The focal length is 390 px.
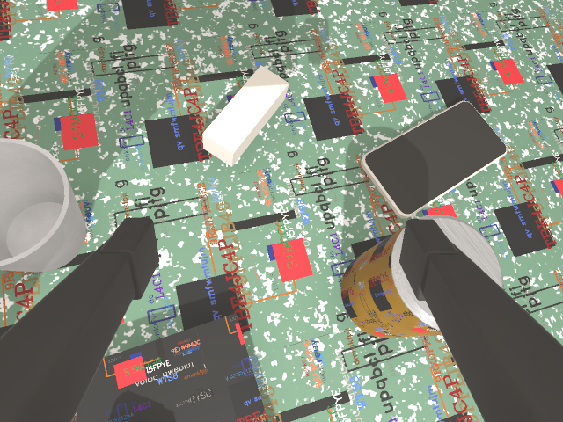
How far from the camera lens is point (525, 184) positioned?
40.4cm

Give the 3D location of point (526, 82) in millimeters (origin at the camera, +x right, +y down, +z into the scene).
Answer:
(285, -150, 453)

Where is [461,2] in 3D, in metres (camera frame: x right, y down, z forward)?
(0.222, -0.258, 0.481)

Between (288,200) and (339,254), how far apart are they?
66 mm

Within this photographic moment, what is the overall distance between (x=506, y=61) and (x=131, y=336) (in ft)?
1.62

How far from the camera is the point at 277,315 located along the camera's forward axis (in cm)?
31.9

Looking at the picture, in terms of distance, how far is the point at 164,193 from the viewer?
13.32 inches

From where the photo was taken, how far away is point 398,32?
44.7 centimetres

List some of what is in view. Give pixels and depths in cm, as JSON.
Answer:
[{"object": "phone", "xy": [433, 158], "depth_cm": 38.6}, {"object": "block", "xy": [244, 116], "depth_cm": 34.6}, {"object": "cup", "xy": [36, 210], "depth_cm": 31.2}, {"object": "can", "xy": [389, 290], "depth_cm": 24.1}]

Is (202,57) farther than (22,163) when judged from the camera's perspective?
Yes

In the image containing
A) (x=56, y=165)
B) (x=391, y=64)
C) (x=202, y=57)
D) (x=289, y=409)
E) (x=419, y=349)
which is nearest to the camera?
(x=56, y=165)

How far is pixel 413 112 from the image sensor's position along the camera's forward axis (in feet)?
1.35

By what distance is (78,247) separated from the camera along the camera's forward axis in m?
0.30

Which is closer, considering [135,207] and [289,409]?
[289,409]

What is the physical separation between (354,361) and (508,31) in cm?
43.7

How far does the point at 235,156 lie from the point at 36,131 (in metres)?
0.17

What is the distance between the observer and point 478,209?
384 millimetres

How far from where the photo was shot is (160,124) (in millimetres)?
360
